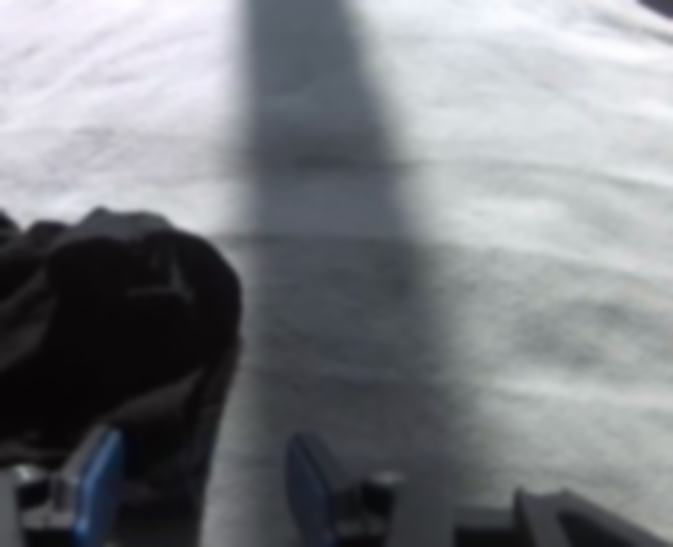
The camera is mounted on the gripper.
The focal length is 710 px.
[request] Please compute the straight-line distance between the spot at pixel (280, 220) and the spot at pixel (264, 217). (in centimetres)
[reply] 0.6 cm.
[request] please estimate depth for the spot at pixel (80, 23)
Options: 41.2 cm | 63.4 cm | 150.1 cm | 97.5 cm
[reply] 41.2 cm
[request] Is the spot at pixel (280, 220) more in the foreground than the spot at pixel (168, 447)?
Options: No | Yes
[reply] No
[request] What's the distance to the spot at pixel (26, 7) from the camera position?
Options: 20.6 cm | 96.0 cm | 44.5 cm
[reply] 44.5 cm
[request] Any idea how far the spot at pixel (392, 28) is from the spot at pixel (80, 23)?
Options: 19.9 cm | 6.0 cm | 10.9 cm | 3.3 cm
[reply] 19.9 cm
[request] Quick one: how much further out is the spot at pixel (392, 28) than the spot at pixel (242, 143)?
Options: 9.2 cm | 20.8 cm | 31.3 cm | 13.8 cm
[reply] 9.2 cm
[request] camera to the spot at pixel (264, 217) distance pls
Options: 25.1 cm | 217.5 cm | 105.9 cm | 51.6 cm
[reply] 25.1 cm
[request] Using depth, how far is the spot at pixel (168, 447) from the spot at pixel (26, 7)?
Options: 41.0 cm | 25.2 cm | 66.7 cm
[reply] 41.0 cm
